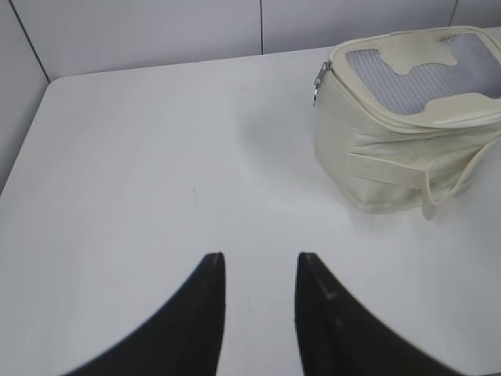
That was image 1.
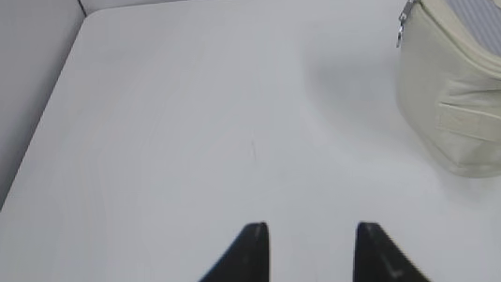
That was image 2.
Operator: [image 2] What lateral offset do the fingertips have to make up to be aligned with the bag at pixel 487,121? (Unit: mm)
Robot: right by 152 mm
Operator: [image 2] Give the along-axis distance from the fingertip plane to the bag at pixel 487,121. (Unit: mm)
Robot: about 265 mm
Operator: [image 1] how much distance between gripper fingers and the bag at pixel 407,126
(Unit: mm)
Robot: about 278 mm
